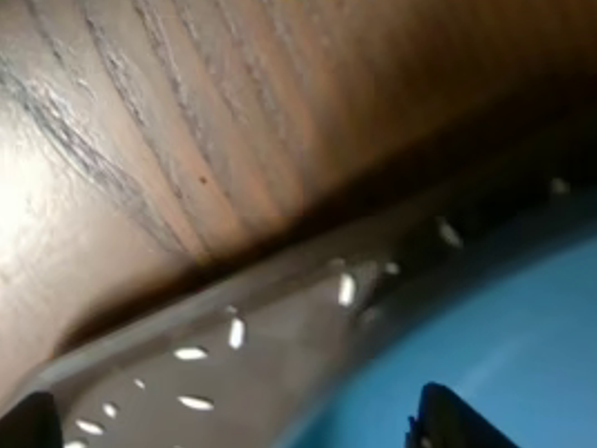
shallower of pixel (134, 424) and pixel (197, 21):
Pixel (197, 21)
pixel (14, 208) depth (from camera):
6.0 inches
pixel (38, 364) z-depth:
6.6 inches
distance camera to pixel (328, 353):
6.4 inches
